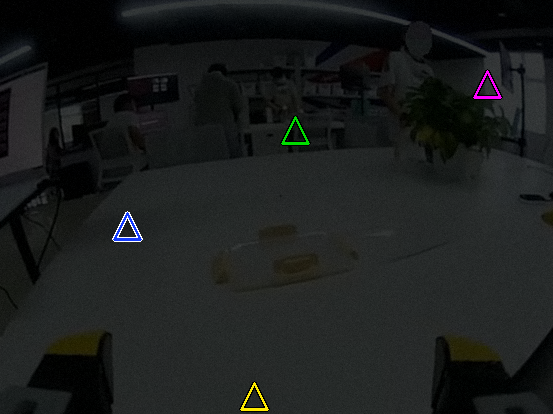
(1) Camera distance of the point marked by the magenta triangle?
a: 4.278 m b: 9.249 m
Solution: a
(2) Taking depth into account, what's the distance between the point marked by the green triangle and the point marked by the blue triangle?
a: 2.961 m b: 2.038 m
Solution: a
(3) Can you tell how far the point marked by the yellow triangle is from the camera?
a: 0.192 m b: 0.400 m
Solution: a
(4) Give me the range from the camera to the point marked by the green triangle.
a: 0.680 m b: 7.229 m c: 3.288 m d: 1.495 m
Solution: c
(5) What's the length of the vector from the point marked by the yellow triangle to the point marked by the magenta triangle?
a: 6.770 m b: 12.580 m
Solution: a
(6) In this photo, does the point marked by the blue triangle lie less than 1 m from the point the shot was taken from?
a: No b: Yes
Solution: b
